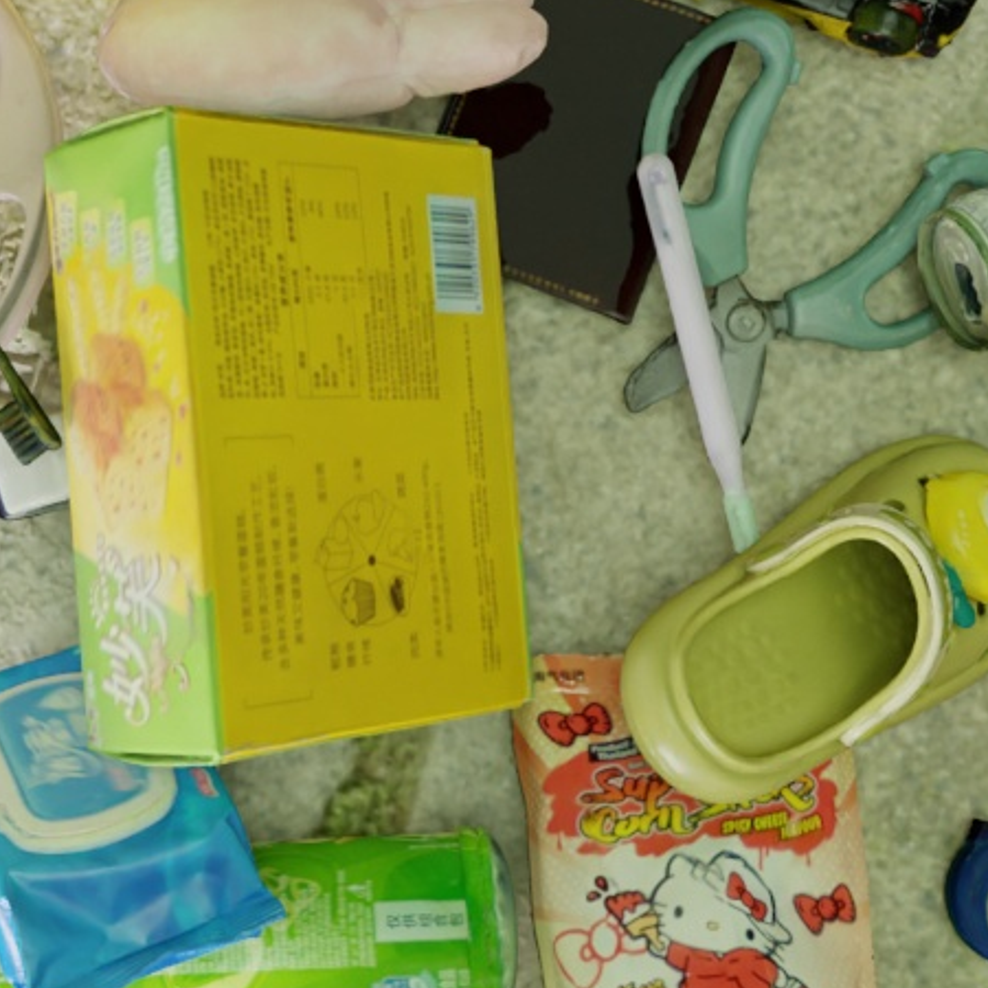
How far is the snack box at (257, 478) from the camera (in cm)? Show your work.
Endpoints: (241, 117), (241, 761)
True span ≈ 22.4 cm
Apparent span = 761 - 117 = 644 px
Focal length ≈ 2010 px
Distance = focal length · true span / apparent span = 2010 · 22.4 / 644 = 69.9 cm
